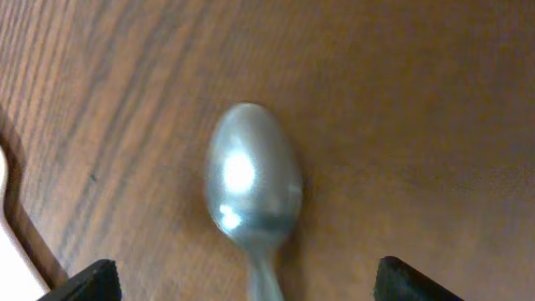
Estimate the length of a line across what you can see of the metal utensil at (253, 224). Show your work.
Real size ≈ 2.7 cm
Edge pixels: (216, 224), (294, 224)
Size in pixels = 294 - 216 = 78 px
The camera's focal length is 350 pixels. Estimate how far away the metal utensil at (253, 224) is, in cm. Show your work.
Depth = focal length × real size / size in pixels = 350 × 2.7 / 78 = 12.1 cm
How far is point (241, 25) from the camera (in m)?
0.113
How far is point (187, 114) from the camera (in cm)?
11.5
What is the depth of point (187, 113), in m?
0.115
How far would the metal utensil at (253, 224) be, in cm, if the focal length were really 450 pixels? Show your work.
Depth = focal length × real size / size in pixels = 450 × 2.7 / 78 = 15.6 cm
